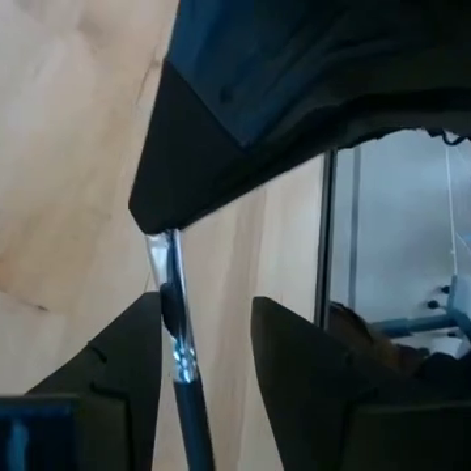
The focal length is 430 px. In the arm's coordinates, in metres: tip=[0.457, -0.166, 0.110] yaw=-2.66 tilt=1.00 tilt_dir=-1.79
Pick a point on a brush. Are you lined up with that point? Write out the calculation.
Brush: pixel (190, 394)
Where the gripper would land if lowered straight down: (44, 341)
Gap right in the image ≈ -0.003 m
Gap up in the image ≈ -0.020 m
Image right, in the arm's axes = (cos(yaw), sin(yaw)) = (cos(-2.66), sin(-2.66)) = (-0.886, -0.463)
Image up, in the arm's axes = (-sin(yaw), cos(yaw)) = (0.463, -0.886)
Move = gap right × image right + gap up × image up = -0.003 × (-0.886, -0.463) + (-0.020) × (0.463, -0.886) = (-0.007, 0.019) m
Target = tip + move = (0.457, -0.166) + (-0.007, 0.019) = (0.450, -0.147) m
Distance to move = √((-0.007)² + 0.019²) = 0.02025 m
Lined up (within 0.02 m)? 0.02025 ≥ 0.02, so no
